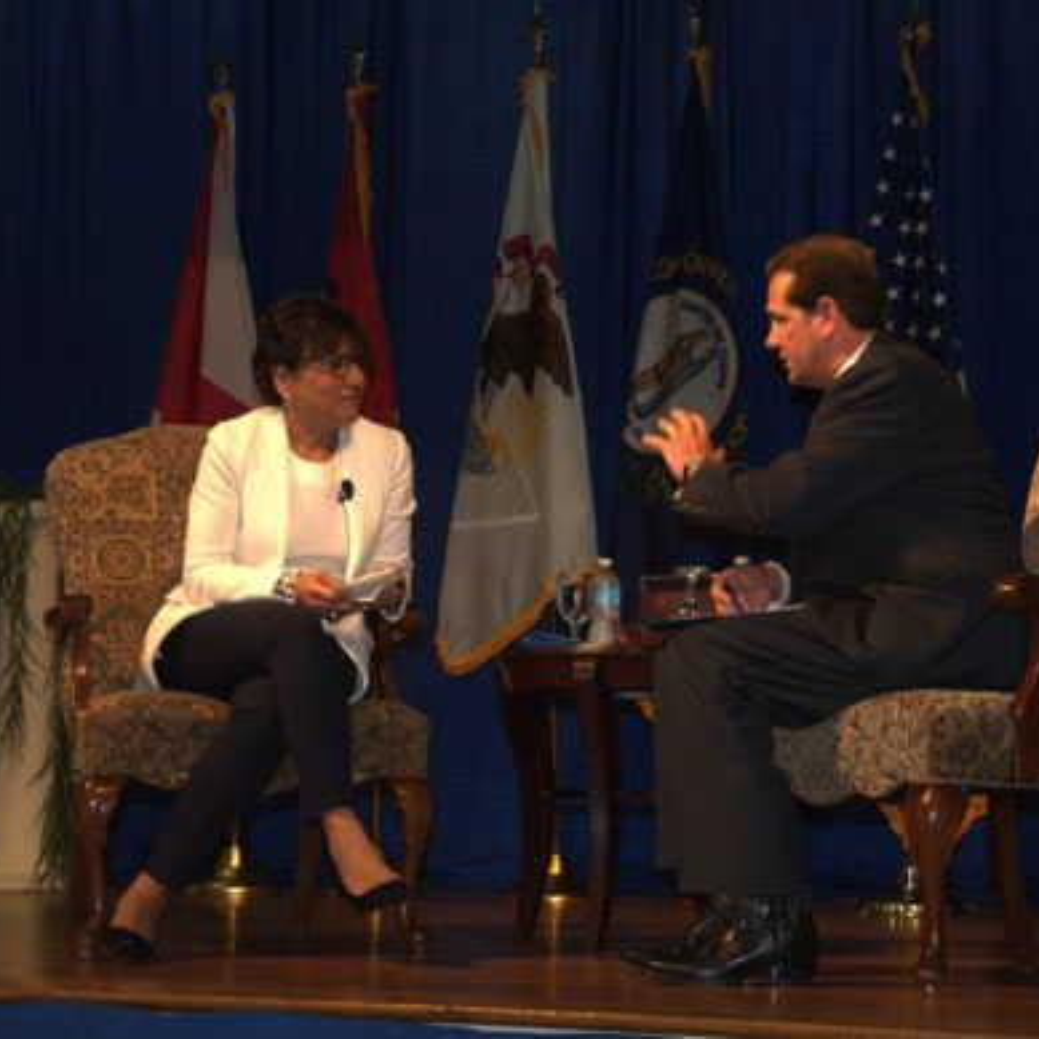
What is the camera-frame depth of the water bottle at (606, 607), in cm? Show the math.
Opposite edges: (606, 558), (603, 646)
Real size parallel to the image plane ≈ 18.5 cm
Size in the image = √((606 − 603)² + (646 − 558)²) = 88 px
Focal length ≈ 1980 px
Depth = focal length × real size / size in the image = 1980 × 18.5 / 88 = 416.2 cm
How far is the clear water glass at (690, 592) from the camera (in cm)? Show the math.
Opposite edges: (692, 565), (691, 618)
Real size parallel to the image plane ≈ 10.6 cm
Size in the image = √((692 − 691)² + (618 − 565)²) = 53 px
Depth = focal length × real size / size in the image = 1980 × 10.6 / 53 = 396.0 cm
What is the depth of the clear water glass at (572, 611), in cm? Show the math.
Opposite edges: (575, 575), (575, 639)
Real size parallel to the image plane ≈ 14.1 cm
Size in the image = 639 − 575 = 64 px
Depth = focal length × real size / size in the image = 1980 × 14.1 / 64 = 436.2 cm
